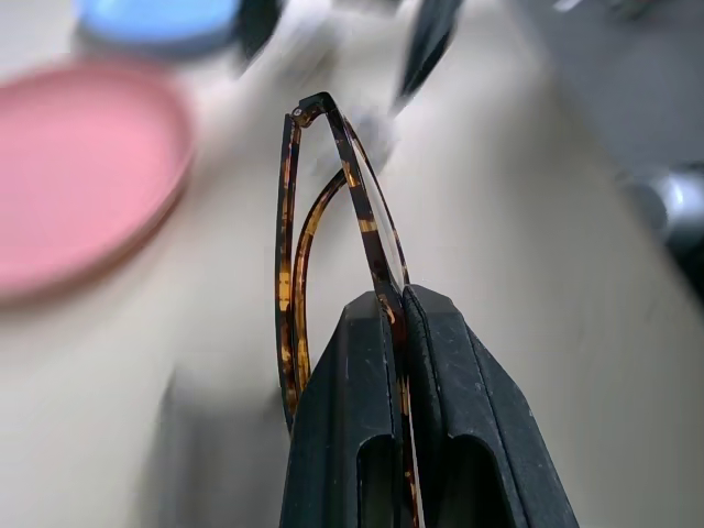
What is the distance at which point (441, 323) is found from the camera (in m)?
0.075

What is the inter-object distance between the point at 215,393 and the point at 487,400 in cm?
15.7

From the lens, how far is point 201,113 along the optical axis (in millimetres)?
293

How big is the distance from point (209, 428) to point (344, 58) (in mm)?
264

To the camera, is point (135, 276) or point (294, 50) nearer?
point (135, 276)

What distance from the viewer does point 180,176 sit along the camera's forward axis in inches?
10.07

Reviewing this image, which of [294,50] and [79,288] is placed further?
[294,50]

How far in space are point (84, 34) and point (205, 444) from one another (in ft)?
1.195

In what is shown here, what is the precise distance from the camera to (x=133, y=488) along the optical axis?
17.3 centimetres

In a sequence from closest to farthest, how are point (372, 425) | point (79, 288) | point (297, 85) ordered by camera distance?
point (372, 425)
point (79, 288)
point (297, 85)

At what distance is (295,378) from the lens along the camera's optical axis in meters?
0.111

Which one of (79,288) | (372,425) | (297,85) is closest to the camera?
(372,425)

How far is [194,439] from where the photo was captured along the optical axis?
0.182 metres

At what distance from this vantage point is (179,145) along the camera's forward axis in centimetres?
27.5

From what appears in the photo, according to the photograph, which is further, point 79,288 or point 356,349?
point 79,288

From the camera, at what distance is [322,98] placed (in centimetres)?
12.5

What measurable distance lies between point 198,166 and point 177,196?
0.079 ft

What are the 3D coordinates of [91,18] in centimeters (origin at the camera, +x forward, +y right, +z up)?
(37.2, -22.7, 21.7)

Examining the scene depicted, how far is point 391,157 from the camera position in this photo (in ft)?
0.878

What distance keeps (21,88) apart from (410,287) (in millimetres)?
366

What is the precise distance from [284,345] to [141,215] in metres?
0.182

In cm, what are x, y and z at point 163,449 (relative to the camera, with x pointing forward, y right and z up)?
(18.1, -8.0, -7.7)

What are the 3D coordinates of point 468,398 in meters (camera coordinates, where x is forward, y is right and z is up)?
(0.063, 0.017, -0.019)
